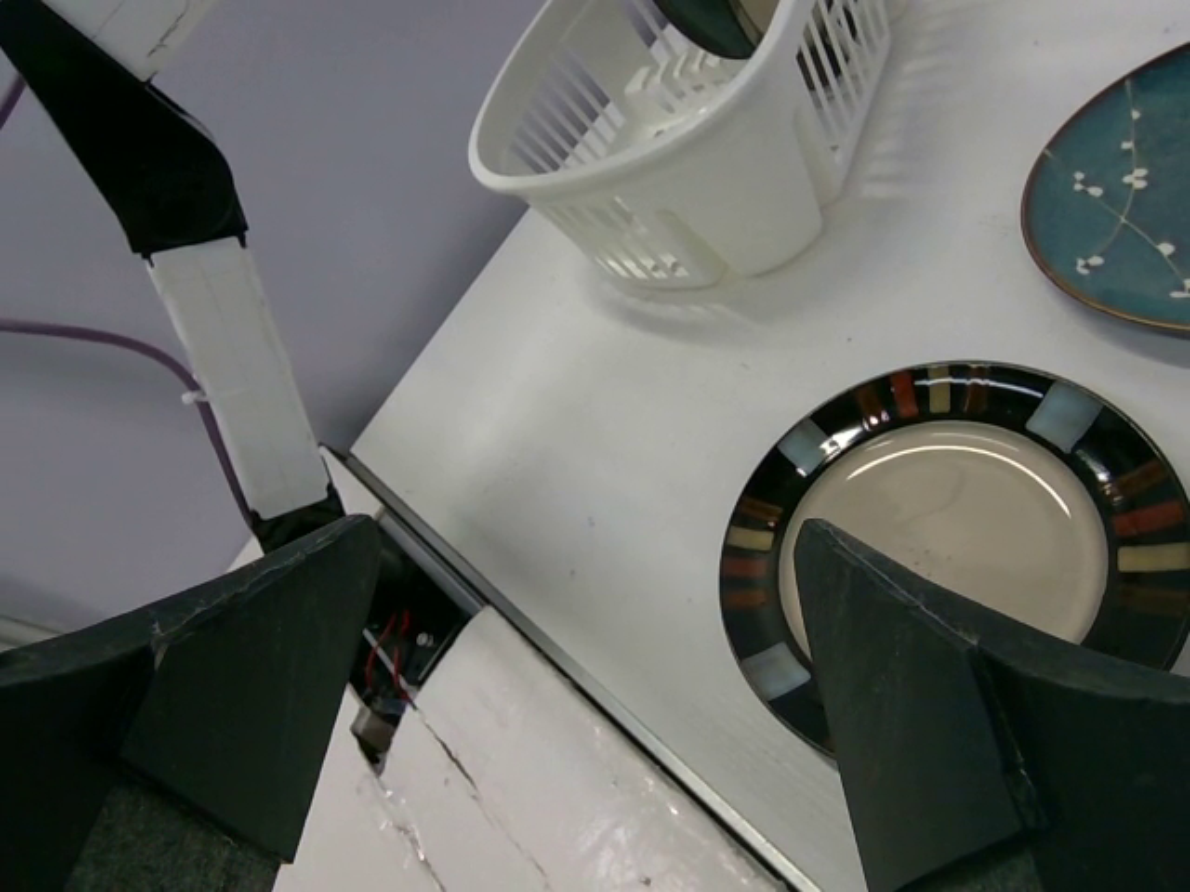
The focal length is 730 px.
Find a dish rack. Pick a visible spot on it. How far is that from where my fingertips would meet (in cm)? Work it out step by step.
Where the fingertips would meet: at (582, 534), depth ≈ 14.9 cm
Dish rack: at (688, 166), depth ≈ 46.6 cm
Forward = object depth - fingertip depth = 46.6 - 14.9 = 31.7 cm
Right of the fingertips ≈ 5.5 cm
Down from the fingertips ≈ -19.5 cm
Straight-line distance = sqrt(forward^2 + right^2 + down^2) = sqrt(31.7^2 + 5.5^2 + (-19.5)^2) = 37.6 cm
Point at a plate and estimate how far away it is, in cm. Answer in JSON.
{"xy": [993, 478], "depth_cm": 37.0}
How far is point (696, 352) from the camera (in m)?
0.57
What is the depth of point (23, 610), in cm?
70.8
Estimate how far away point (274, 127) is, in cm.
72.0
